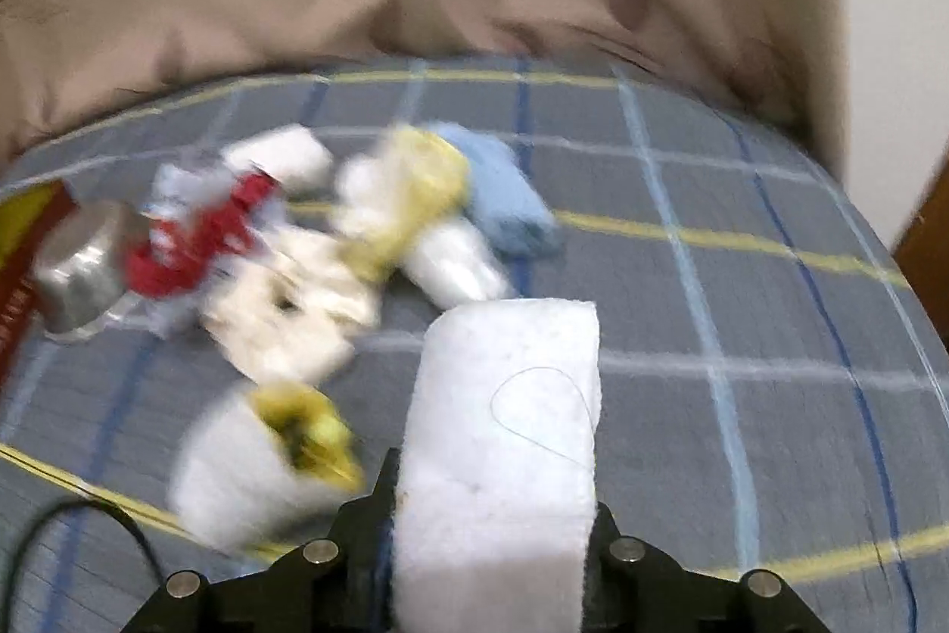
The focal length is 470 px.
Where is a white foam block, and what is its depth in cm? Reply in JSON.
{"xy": [495, 492], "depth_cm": 8.4}
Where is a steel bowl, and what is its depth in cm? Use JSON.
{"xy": [79, 270], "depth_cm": 21.9}
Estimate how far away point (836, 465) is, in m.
0.18
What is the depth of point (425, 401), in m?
0.10
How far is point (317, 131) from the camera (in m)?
0.37
